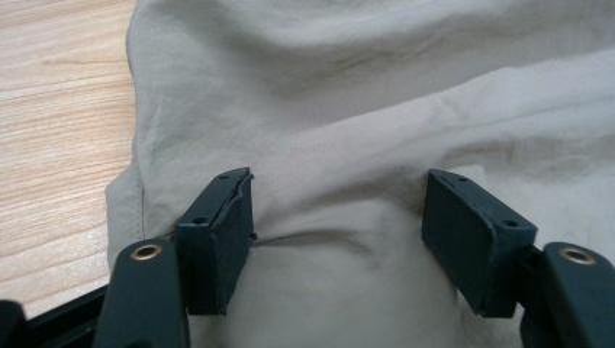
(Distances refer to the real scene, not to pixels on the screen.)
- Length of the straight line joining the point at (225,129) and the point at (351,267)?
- roughly 65 millimeters
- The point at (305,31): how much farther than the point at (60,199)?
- roughly 26 millimeters
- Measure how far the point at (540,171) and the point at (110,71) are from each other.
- roughly 183 millimeters
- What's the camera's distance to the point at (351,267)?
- roughly 89 millimeters
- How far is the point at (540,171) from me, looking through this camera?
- roughly 102 millimeters
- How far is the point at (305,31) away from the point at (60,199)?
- roughly 120 millimeters
